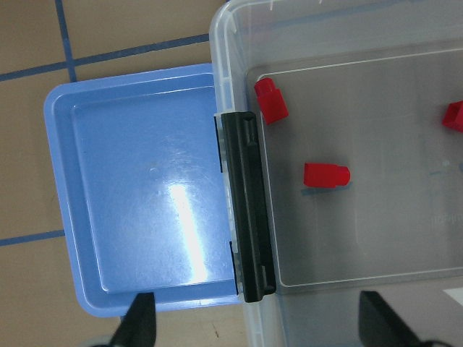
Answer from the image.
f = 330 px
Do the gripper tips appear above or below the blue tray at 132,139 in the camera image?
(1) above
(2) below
(2)
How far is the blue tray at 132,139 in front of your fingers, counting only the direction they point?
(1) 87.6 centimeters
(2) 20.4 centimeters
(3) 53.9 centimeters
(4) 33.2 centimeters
(4)
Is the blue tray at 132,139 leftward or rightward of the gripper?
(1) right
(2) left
(2)
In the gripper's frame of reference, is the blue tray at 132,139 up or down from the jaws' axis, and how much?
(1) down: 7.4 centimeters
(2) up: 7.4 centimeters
(2)
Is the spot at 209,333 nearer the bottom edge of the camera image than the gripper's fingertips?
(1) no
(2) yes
(2)
